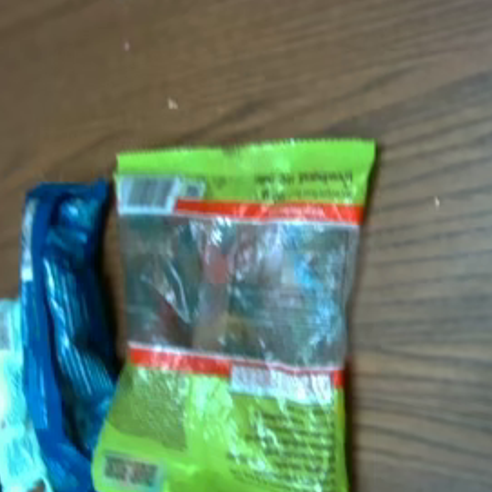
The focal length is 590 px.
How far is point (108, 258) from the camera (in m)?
0.35
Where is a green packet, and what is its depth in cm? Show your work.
Position in the image: (222, 442)
Edge pixels: (130, 340), (345, 354)
Apparent size = sqrt((345 - 130)**2 + (354 - 340)**2) = 215 px
True size ~ 10.4 cm
Depth = focal length * true size / apparent size = 590 * 10.4 / 215 = 28.5 cm
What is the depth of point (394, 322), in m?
0.26
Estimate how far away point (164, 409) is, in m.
0.28
